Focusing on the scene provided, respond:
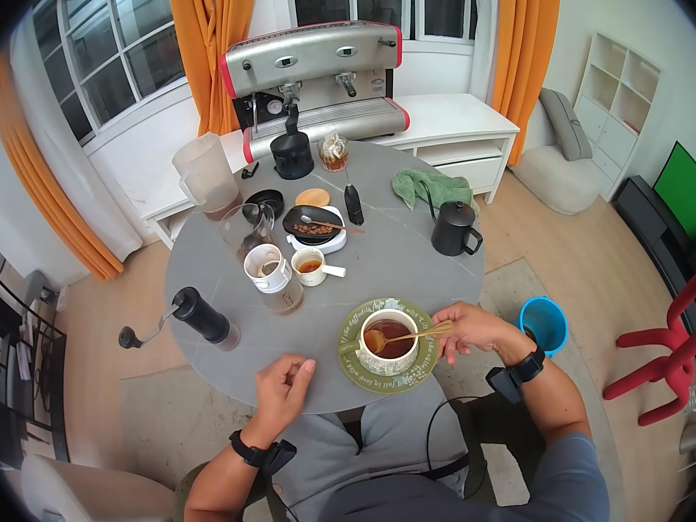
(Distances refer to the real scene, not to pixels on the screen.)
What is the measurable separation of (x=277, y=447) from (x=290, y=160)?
674mm

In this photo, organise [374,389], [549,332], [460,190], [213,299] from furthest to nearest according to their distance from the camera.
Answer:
[549,332]
[460,190]
[213,299]
[374,389]

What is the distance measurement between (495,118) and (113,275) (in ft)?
8.063

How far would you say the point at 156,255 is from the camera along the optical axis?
4.695 ft

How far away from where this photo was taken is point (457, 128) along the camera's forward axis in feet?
3.243

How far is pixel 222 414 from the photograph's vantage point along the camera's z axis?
908mm

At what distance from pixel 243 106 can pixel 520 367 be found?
3.538 ft

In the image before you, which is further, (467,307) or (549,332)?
(549,332)

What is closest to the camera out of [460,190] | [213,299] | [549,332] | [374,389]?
[374,389]

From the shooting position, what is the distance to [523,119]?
48.76 inches

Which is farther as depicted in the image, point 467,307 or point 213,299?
point 213,299

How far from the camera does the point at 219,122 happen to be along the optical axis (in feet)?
3.471

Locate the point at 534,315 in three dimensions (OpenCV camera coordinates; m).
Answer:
(0.707, 0.207, 0.825)

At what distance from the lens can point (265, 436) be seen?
314 millimetres

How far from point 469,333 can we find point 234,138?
3.656 feet

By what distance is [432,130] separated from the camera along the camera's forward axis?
0.981m

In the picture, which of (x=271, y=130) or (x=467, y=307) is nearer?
(x=467, y=307)

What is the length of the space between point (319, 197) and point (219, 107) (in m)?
0.826

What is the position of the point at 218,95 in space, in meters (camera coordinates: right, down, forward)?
(-0.567, -0.720, 0.903)

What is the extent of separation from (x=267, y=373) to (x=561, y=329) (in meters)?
1.013

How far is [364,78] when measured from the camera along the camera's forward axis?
2.922ft

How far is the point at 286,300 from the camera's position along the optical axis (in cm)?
45.1

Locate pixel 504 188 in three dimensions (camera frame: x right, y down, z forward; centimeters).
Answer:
(103.4, -48.4, 150.6)
